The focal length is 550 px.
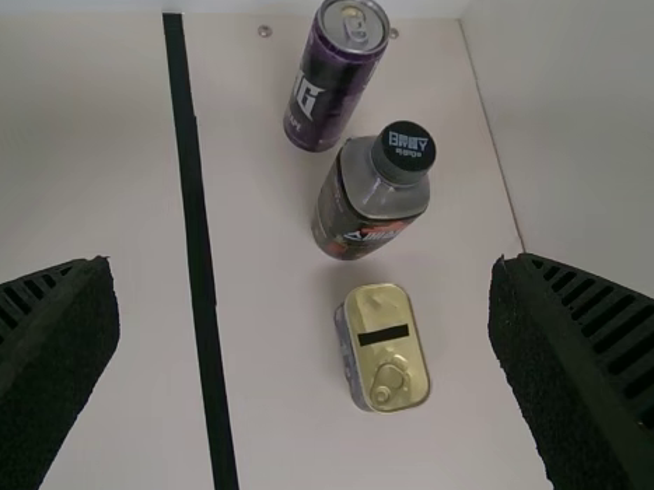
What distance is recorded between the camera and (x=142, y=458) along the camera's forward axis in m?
0.41

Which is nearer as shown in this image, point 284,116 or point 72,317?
point 72,317

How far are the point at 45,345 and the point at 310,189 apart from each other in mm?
431

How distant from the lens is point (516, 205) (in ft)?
1.82

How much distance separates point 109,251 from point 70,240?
32 millimetres

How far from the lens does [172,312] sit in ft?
1.48

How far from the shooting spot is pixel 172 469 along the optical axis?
41.5 centimetres

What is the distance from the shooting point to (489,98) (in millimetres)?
580

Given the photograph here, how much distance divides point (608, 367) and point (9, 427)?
84 millimetres

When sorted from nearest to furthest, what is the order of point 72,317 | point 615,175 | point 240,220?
point 72,317
point 615,175
point 240,220

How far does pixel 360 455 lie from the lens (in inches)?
17.65

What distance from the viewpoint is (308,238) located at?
0.50 metres

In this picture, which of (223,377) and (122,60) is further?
(122,60)

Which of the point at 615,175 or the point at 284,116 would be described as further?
the point at 284,116

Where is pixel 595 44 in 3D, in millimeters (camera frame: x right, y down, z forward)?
(215, -161, 429)

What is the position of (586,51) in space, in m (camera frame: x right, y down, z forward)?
(0.212, -0.159, 0.439)

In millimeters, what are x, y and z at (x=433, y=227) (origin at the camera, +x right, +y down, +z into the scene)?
(103, -17, 529)

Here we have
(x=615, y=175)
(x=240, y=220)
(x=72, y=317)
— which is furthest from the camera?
(x=240, y=220)

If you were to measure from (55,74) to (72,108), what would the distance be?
0.04 meters

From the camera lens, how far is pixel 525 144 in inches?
20.79

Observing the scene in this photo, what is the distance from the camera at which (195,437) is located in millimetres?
425

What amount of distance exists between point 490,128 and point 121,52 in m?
0.38

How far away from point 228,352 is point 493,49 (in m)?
0.40
